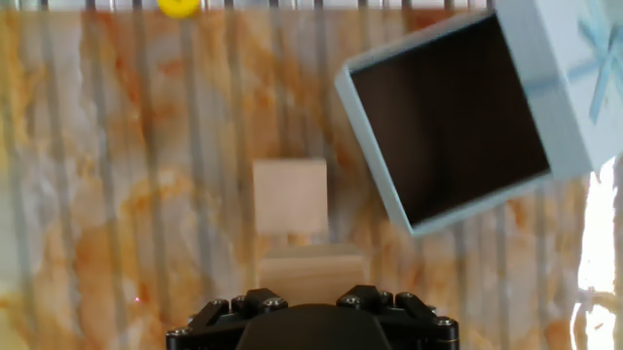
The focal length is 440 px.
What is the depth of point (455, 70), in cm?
34.7
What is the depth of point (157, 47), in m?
0.387
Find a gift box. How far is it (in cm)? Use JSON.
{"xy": [483, 101], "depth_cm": 35.2}
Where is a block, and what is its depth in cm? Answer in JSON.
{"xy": [290, 202], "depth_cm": 34.6}
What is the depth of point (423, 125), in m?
0.348
